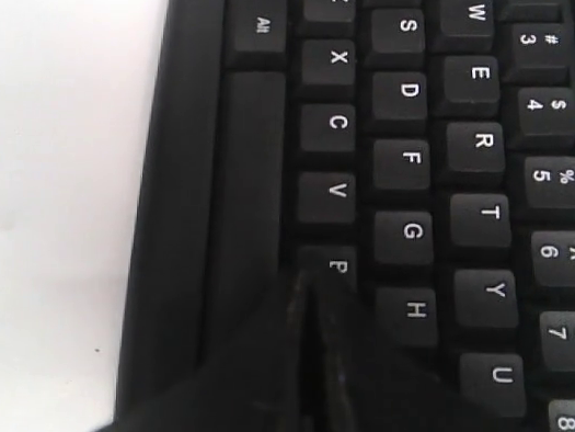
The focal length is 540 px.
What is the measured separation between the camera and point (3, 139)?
16.4 cm

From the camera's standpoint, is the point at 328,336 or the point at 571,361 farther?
the point at 571,361

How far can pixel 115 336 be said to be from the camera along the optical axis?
150 mm

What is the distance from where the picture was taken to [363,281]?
133 millimetres

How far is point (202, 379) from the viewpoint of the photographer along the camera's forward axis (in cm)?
7.2

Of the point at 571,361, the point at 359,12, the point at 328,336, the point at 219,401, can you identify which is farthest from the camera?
the point at 359,12

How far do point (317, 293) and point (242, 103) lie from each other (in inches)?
2.53

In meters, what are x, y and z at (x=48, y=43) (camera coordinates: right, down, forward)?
(-0.075, -0.054, 0.170)

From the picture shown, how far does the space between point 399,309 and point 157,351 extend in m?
0.059

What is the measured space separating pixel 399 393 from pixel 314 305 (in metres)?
0.033

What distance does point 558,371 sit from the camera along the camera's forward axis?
12.4 cm

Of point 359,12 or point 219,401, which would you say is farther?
point 359,12

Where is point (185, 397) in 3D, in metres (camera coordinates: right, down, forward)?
(-0.012, 0.022, 0.067)

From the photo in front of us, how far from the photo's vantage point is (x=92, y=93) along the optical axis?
16.6 centimetres

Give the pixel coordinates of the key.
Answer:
(336, 265)

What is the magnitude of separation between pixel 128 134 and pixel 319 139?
0.060 meters

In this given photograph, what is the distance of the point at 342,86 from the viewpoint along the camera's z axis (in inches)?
5.64

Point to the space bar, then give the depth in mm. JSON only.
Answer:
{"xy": [254, 161], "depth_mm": 141}

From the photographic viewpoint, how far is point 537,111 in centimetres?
13.9
